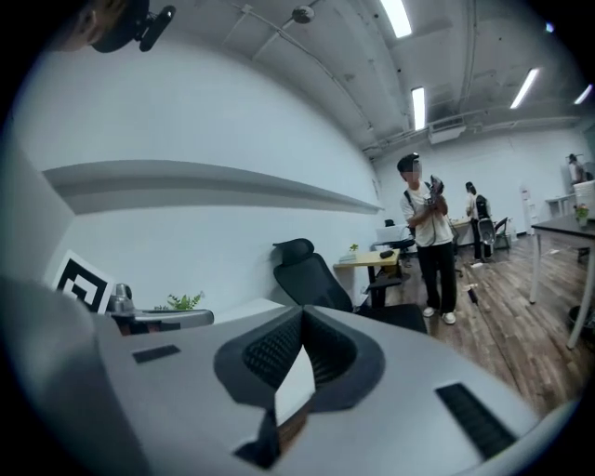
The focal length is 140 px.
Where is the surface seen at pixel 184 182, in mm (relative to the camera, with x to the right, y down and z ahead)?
(-627, -297, 606)

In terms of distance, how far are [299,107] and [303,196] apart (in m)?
1.229

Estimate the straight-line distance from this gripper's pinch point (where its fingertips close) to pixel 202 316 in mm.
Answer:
131

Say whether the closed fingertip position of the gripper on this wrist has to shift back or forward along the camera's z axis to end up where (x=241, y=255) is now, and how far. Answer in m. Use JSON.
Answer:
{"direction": "forward", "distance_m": 0.678}

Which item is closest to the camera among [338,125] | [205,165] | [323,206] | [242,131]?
[205,165]

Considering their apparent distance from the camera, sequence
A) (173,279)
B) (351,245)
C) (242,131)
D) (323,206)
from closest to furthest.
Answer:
(173,279), (242,131), (323,206), (351,245)

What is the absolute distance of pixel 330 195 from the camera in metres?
1.597

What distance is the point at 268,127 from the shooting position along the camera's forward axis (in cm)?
94.1

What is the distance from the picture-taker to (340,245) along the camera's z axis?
5.424ft

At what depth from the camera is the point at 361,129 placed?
2.483 m

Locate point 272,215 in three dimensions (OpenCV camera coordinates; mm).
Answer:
(-202, -164, 1012)

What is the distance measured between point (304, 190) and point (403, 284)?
7.331 ft

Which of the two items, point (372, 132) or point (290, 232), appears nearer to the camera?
point (290, 232)

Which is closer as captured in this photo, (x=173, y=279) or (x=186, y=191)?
(x=173, y=279)

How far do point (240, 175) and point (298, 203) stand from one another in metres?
0.592

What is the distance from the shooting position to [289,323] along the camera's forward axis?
9.0 centimetres

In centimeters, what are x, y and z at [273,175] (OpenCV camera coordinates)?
(-18.0, -42.2, 89.7)

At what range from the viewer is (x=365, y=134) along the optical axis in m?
2.628

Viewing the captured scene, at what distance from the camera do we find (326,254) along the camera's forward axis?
1400 mm

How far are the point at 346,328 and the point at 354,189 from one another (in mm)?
2234

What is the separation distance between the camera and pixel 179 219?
1.883 feet

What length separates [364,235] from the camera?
2.345 m

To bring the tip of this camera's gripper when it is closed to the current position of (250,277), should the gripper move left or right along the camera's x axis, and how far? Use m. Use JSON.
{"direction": "left", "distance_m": 0.291}

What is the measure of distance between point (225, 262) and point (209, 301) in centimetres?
22.1

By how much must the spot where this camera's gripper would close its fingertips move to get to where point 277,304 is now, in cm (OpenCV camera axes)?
(-10.9, 28.7, 56.2)

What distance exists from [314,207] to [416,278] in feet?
7.464

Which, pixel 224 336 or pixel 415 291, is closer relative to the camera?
pixel 224 336
